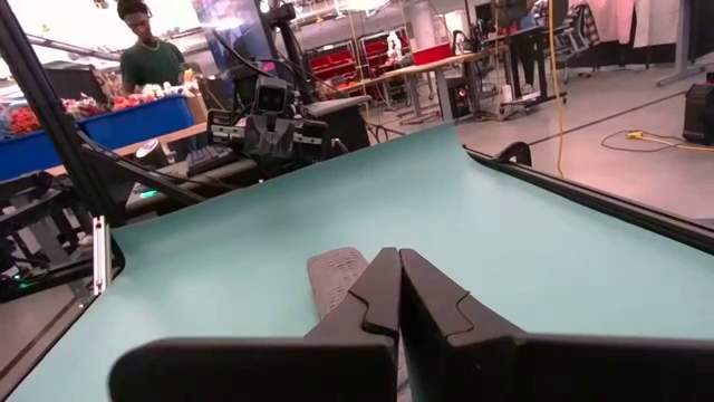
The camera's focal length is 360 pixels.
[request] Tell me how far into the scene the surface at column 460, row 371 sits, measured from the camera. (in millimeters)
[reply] 54 millimeters.
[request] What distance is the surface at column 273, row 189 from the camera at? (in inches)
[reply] 32.0 inches.
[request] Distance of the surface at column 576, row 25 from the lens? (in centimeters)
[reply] 399.3 centimeters.
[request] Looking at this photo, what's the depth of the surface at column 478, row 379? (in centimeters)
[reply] 4.8 centimeters.
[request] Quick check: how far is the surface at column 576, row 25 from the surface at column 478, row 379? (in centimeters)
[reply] 504.0 centimeters.
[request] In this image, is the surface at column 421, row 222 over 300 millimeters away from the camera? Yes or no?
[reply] Yes.
